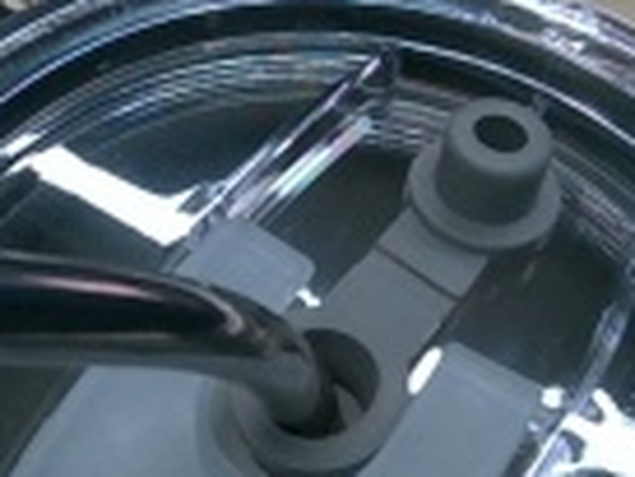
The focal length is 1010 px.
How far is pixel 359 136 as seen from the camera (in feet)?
0.33

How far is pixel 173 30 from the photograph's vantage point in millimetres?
99

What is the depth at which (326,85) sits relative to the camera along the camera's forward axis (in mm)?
102

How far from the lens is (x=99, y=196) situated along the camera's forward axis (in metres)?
0.10

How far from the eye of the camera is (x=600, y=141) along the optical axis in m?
0.10

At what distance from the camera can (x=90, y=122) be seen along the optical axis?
0.10 m

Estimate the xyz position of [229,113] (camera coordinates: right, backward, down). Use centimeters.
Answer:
(-0.9, -10.1, -1.3)

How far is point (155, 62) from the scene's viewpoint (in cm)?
9.9

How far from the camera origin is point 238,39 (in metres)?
0.10

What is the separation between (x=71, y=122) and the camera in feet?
0.31
